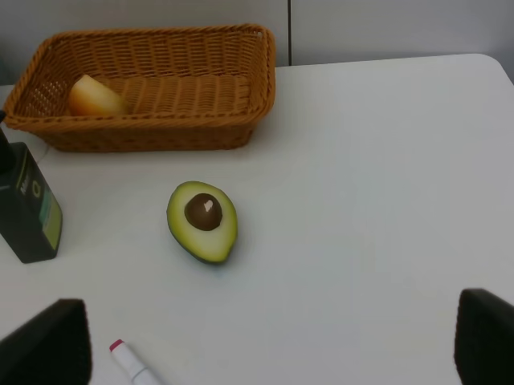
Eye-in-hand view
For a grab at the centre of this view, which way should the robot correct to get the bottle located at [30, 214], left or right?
left
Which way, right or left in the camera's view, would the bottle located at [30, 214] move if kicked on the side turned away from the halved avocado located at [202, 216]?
right
